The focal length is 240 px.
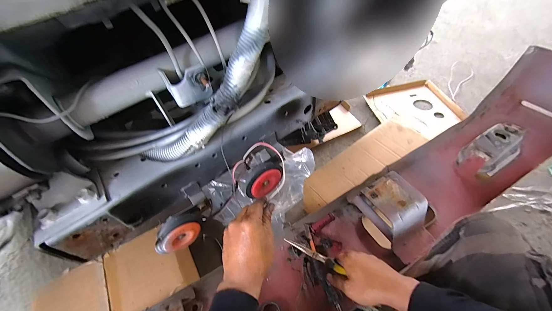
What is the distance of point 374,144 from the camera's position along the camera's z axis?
79.9 cm

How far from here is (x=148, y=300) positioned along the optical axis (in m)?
0.584

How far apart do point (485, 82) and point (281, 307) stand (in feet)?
4.623

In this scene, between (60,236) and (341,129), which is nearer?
(60,236)

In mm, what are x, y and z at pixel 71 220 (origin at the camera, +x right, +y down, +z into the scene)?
(-310, 99, 372)

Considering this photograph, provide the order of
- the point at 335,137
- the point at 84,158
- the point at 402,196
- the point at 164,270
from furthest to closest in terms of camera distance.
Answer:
1. the point at 335,137
2. the point at 164,270
3. the point at 402,196
4. the point at 84,158

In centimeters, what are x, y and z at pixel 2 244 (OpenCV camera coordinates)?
(-36.5, 11.9, 32.6)

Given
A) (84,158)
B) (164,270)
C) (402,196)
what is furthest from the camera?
(164,270)

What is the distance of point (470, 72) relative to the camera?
1.281 m

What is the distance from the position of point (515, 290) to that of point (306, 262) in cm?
36.6

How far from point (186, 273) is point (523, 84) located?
3.496 feet

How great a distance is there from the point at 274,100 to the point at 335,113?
2.283 ft

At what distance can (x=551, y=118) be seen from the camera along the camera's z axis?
0.654 m

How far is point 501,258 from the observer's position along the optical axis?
14.26 inches

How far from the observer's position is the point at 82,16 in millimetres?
281

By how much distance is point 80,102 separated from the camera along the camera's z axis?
11.96 inches

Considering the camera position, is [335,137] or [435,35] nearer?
[335,137]

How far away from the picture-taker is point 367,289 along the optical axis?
1.276ft

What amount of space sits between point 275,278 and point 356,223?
0.249m

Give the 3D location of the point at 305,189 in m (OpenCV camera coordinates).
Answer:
(0.093, 0.108, 0.772)

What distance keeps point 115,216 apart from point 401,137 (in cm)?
80.2

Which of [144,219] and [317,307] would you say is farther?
[317,307]

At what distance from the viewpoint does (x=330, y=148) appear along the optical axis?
1.058 metres
